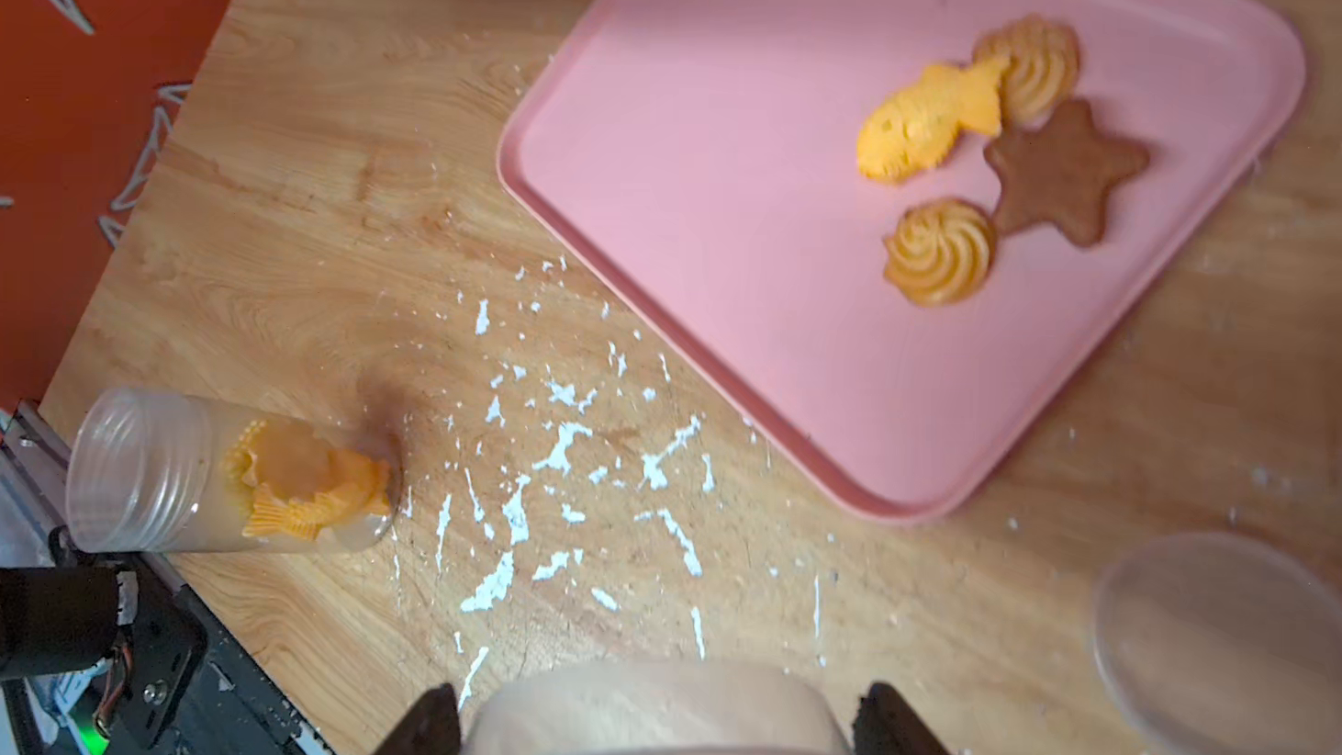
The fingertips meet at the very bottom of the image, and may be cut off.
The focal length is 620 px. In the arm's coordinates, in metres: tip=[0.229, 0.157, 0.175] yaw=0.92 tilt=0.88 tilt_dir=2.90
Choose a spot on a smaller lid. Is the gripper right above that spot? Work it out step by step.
Smaller lid: pixel (1233, 654)
Spot straight below the gripper: (664, 719)
Offset right in the picture: about 0.113 m
Offset up in the picture: about 0.000 m
Picture right, in the arm's axes = (cos(yaw), sin(yaw)) = (cos(0.92), sin(0.92)) = (0.606, 0.796)
Picture up, in the arm's axes = (-sin(yaw), cos(yaw)) = (-0.796, 0.606)
Move = offset right * picture right + offset up * picture up = 0.113 * (0.606, 0.796) + 0.000 * (-0.796, 0.606) = (0.068, 0.090) m
New position = tip + move = (0.229, 0.157) + (0.068, 0.090) = (0.297, 0.247) m
Length of the move = sqrt(0.068^2 + 0.090^2) = 0.113 m
Lined up (within 0.02 m)? 0.113 >= 0.02, so no
